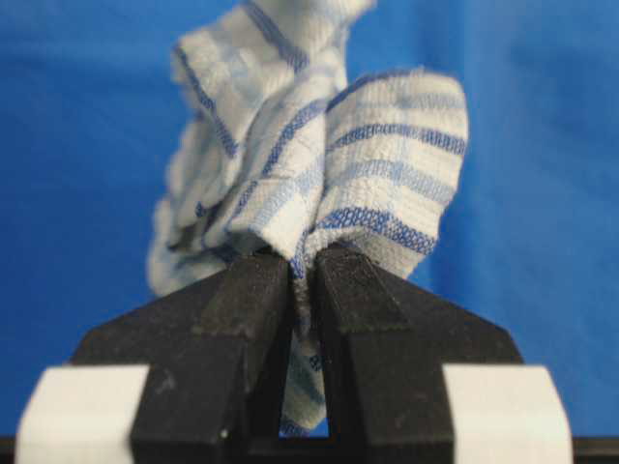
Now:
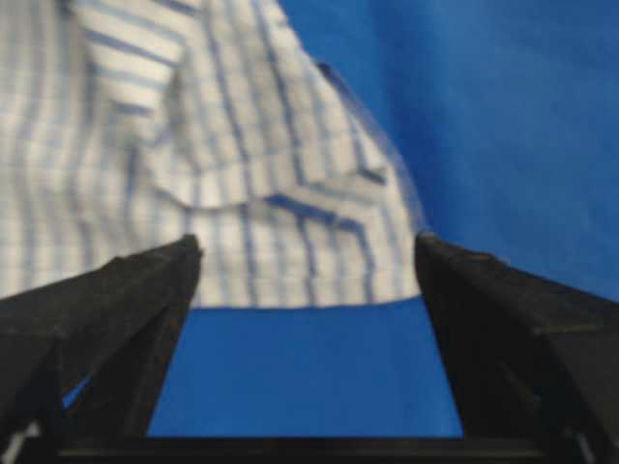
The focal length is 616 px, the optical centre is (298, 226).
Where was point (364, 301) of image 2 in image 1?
hidden
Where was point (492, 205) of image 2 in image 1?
[504, 308]
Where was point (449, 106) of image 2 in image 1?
[477, 221]
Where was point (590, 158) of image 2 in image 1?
[588, 282]
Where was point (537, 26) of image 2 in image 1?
[554, 169]
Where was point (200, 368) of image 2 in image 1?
hidden
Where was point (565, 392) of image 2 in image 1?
on the gripper
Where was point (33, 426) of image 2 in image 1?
on the gripper
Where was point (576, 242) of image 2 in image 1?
[571, 350]
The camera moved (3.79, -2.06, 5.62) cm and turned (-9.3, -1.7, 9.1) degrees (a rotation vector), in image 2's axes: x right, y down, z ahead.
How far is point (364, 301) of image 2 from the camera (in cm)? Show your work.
Match in image 1: hidden, so can't triangulate
Depth by eye ≈ 29.7 cm
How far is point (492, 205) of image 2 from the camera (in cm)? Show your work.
Match in image 1: (504, 308)
Lens distortion: small
Corrected for the turn = (504, 308) rotated by (9.3, 1.7, -9.1) degrees = (526, 173)
Disparity in x = 526 − 492 = 34 px
Pixels from centre = 526 − 298 = 228 px
Depth = (focal length × move right − pixels from centre × move ahead) ÷ disparity = (616 × 3.79 − 228 × 5.62) ÷ 34 = (2334.64 − 1281.36) ÷ 34 = 1053.28 ÷ 34 = 31.0 cm
